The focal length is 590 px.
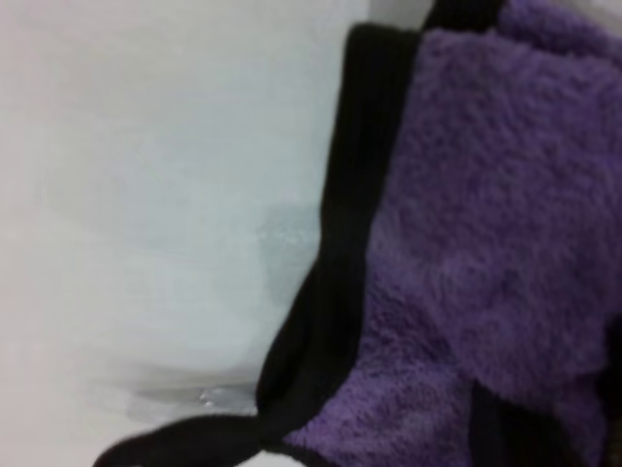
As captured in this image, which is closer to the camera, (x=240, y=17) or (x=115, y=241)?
(x=240, y=17)

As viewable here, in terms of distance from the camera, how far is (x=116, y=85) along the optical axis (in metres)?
0.110

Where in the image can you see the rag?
[486,224]

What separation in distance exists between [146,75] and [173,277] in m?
0.047

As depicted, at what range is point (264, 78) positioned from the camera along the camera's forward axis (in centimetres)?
10.5

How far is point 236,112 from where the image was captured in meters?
0.109

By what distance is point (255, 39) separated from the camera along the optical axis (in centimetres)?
10.2

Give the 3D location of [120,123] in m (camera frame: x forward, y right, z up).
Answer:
(0.114, -0.036, 0.022)

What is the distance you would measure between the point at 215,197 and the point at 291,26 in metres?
0.038

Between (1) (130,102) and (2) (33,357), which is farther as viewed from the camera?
(2) (33,357)

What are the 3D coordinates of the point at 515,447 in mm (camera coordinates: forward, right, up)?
(91, 32, -32)

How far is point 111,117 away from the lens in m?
0.114

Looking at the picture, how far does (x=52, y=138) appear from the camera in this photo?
0.119 metres

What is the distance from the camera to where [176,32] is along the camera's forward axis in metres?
0.103

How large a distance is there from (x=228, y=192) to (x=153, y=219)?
0.063ft

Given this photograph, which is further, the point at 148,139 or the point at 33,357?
the point at 33,357

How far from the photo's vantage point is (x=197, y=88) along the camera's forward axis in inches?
4.25

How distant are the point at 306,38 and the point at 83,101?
0.147 feet
